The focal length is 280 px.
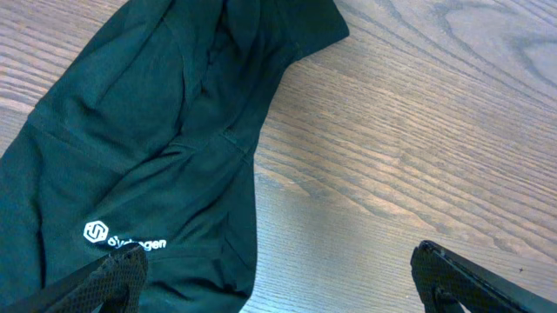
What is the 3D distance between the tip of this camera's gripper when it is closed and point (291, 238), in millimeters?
224

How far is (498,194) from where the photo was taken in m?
0.347

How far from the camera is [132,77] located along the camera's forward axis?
10.91 inches

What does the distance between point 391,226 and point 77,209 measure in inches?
13.15

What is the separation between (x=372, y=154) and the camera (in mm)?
324

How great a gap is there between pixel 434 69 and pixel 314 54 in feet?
0.483

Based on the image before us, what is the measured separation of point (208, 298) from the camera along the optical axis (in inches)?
11.46

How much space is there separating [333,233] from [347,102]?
0.149 meters

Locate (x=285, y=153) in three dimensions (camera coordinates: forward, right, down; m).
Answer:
(0.310, 0.005, -0.004)

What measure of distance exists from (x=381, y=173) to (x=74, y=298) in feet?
1.015

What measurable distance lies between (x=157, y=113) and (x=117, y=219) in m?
0.105

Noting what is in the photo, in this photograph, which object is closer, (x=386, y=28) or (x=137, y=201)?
(x=137, y=201)

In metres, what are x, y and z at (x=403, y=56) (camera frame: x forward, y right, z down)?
(0.328, 0.143, -0.118)

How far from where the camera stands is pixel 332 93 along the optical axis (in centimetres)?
31.7

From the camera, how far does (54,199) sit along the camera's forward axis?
274 millimetres

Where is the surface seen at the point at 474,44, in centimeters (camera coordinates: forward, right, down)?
(34.1, 23.7, -13.7)

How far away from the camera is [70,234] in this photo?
0.276 m

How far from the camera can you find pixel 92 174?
27.7cm

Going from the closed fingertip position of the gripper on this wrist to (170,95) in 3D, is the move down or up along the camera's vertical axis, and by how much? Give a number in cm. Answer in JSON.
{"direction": "up", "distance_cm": 9.4}

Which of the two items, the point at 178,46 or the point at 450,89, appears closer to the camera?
the point at 178,46

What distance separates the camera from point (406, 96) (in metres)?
0.329

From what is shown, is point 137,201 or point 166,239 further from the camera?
point 166,239

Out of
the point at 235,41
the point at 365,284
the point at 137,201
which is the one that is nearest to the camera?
the point at 137,201

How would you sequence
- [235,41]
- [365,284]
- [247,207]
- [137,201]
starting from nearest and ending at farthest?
[137,201]
[235,41]
[247,207]
[365,284]

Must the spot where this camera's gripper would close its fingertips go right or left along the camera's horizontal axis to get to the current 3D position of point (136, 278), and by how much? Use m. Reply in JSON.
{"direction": "left", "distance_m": 0.045}

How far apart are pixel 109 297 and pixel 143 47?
0.850 ft

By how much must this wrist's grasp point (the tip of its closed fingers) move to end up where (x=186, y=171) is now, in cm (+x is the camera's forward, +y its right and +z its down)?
(17.5, -8.9, -2.0)
